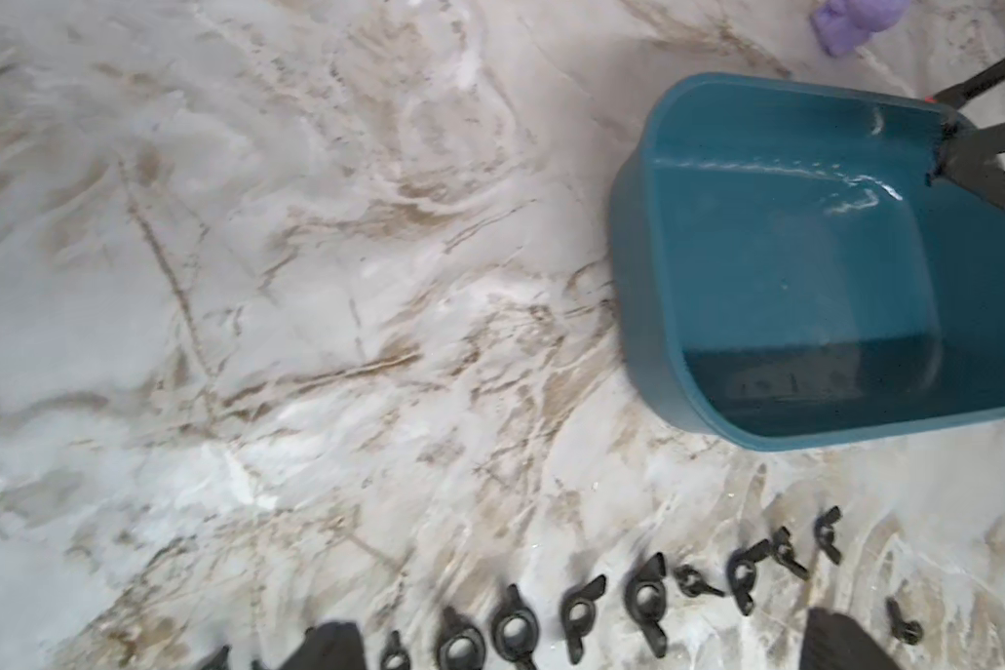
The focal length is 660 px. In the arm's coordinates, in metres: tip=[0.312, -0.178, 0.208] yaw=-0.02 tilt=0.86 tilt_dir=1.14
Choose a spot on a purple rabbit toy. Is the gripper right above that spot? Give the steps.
Purple rabbit toy: at (867, 5)
Spot straight below the gripper: (386, 554)
Gap right in the image ≈ 0.248 m
Gap up in the image ≈ 0.283 m
Image right, in the arm's axes = (cos(yaw), sin(yaw)) = (cos(-0.02), sin(-0.02)) = (1.000, -0.020)
Image up, in the arm's axes = (-sin(yaw), cos(yaw)) = (0.020, 1.000)
Move = gap right × image right + gap up × image up = 0.248 × (1.000, -0.020) + 0.283 × (0.020, 1.000) = (0.254, 0.278) m
Target = tip + move = (0.312, -0.178) + (0.254, 0.278) = (0.566, 0.100) m
Length of the move = √(0.254² + 0.278²) = 0.377 m
Lined up (within 0.02 m)? 0.377 ≥ 0.02, so no
